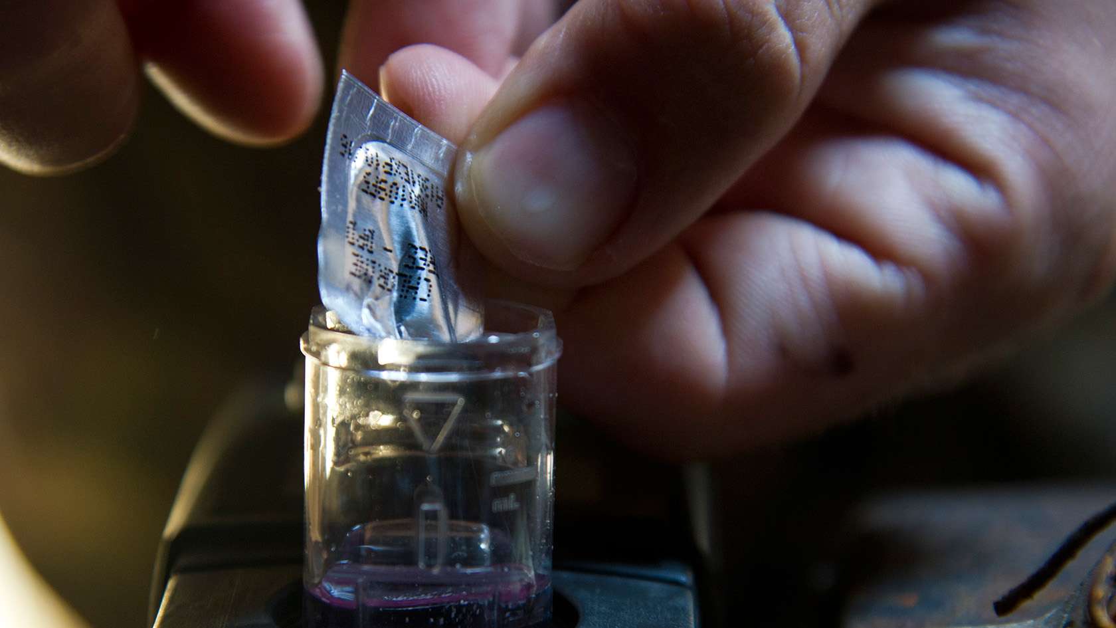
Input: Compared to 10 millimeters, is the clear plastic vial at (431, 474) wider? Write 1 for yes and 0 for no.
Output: 1
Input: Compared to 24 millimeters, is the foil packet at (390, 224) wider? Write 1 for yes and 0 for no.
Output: 0
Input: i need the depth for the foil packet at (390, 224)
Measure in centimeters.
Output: Roughly 15.1 centimeters.
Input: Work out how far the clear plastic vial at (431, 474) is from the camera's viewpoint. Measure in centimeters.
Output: Roughly 14.8 centimeters.
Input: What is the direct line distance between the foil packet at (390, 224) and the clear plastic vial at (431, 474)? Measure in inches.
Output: Roughly 0.9 inches.
